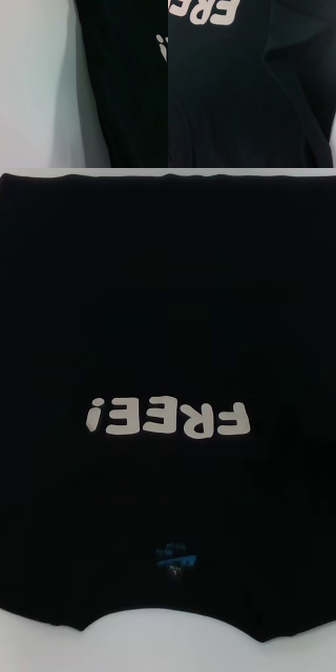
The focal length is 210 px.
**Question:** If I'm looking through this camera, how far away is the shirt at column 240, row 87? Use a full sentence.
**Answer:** The depth of the shirt at column 240, row 87 is 9.7 in.

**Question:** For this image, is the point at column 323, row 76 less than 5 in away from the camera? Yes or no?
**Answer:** No.

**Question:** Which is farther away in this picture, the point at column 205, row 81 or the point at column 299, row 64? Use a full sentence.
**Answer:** Between the point at column 299, row 64 and the point at column 205, row 81, the one that lies farther from the camera is the point at column 205, row 81.

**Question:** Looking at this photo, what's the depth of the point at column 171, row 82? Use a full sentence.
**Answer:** The point at column 171, row 82 has a depth from the camera of 11.3 in.

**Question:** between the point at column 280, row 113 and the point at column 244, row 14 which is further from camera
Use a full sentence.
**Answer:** As for the point at column 280, row 113 and the point at column 244, row 14, the farther away is the point at column 244, row 14.

